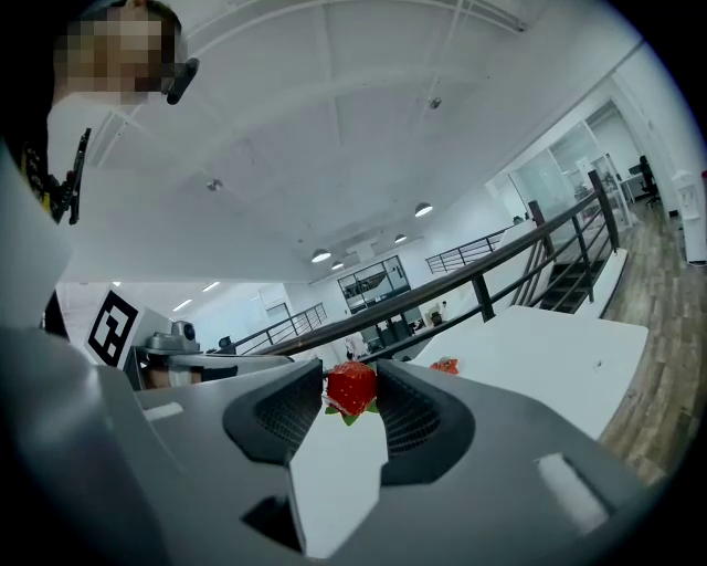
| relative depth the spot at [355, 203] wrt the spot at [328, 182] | 1.25 m |
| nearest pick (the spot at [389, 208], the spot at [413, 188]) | The spot at [413, 188] |
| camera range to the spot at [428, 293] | 0.75 m |
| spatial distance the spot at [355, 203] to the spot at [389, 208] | 1.67 m |
